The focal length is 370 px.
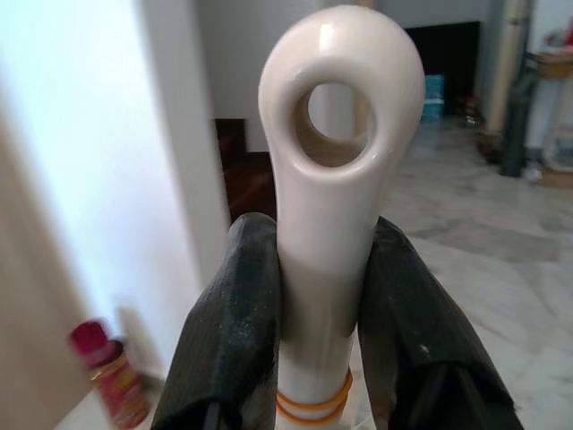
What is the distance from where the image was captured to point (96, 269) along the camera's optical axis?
2.834 feet

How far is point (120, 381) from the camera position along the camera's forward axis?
0.898 m

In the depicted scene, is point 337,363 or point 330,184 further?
point 337,363

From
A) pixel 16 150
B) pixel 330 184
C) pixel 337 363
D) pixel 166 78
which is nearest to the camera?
pixel 330 184

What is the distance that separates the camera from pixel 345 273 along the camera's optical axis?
74mm

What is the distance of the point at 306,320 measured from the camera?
0.079 metres

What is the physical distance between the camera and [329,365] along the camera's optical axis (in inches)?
3.56

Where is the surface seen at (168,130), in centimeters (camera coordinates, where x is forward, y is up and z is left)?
(67.1, 15.3, 22.0)

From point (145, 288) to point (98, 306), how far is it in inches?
8.13

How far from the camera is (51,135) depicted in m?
0.747

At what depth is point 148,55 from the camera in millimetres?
591

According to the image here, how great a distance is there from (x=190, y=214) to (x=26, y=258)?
0.447 metres

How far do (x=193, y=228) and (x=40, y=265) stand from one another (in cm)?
44.0

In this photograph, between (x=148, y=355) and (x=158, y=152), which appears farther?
(x=148, y=355)

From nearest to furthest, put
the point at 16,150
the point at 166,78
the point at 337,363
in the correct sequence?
the point at 337,363, the point at 166,78, the point at 16,150

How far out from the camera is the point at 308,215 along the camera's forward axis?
0.066m

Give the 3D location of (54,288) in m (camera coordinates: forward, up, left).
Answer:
(0.940, -0.191, 0.603)

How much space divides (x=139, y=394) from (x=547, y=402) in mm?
1043

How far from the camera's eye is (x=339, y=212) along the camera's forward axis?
0.213 ft

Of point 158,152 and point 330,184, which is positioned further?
point 158,152

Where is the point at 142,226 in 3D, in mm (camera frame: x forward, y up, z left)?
(763, -26, 304)

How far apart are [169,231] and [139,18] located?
385 millimetres

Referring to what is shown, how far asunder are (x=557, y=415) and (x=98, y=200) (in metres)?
1.167
